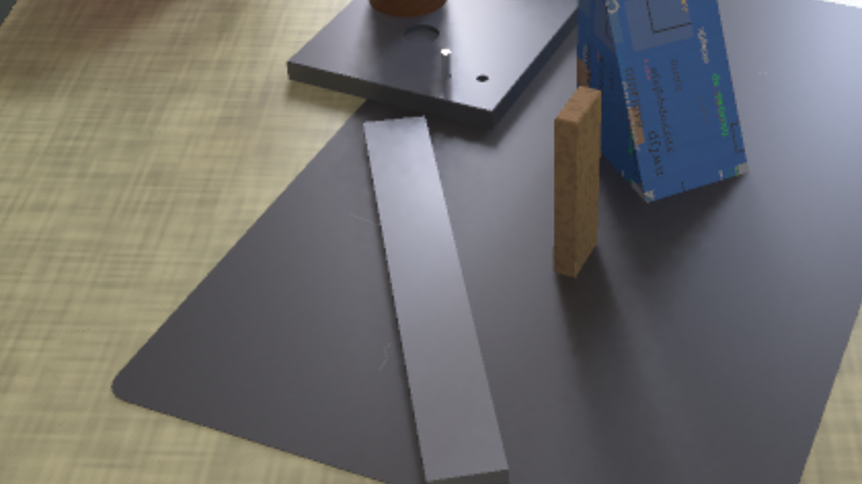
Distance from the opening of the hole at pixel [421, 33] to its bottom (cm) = 0.3 cm
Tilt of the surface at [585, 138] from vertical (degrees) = 0 deg
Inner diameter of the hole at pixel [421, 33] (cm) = 2.0 cm
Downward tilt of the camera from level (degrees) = 39 deg
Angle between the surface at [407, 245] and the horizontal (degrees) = 0 deg
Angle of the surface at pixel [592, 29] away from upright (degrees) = 0 deg
